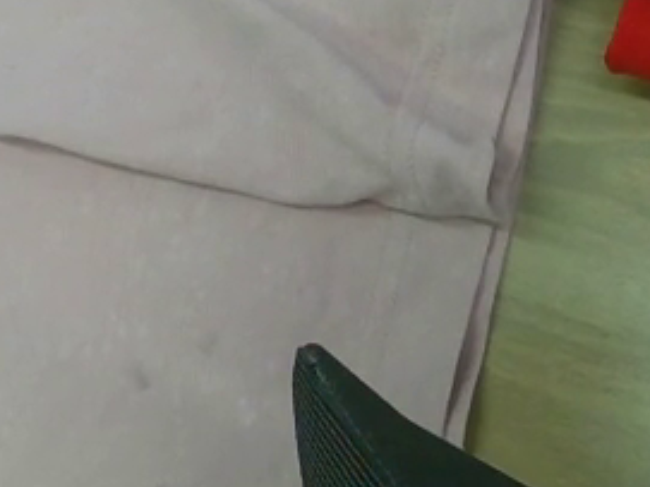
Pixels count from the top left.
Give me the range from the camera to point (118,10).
I'd estimate 28.2 cm.

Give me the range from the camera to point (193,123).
I'd estimate 26.9 cm.

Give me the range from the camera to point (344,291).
I'd estimate 25.6 cm.

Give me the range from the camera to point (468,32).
I'd estimate 24.9 cm.

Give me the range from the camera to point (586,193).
I'd estimate 24.6 cm.

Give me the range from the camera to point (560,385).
I'd estimate 24.2 cm.

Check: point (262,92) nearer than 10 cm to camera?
no

